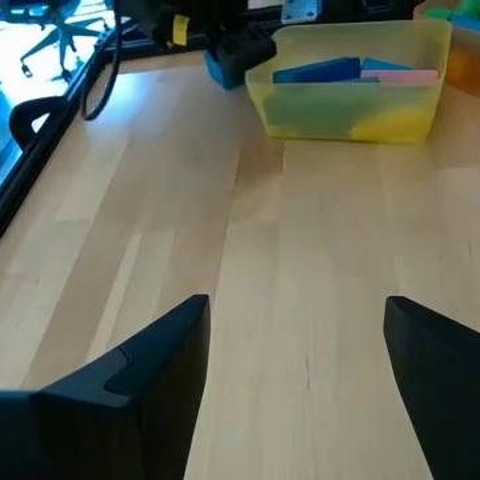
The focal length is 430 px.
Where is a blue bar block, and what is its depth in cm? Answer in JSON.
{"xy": [334, 71], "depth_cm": 43.8}
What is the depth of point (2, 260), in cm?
41.5
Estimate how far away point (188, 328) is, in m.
0.084
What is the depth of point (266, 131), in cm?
47.4
